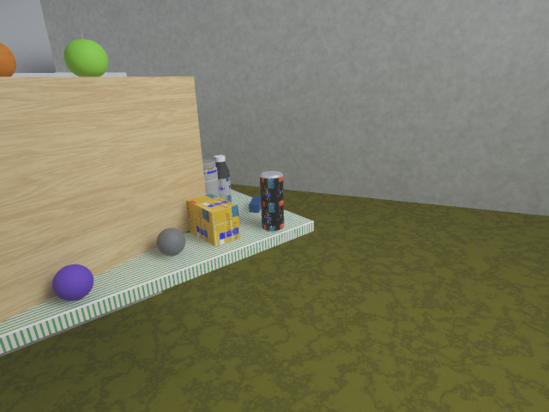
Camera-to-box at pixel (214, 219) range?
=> 707 mm.
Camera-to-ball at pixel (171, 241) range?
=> 666 mm.
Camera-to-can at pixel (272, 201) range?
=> 763 mm.
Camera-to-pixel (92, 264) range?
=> 618 mm.
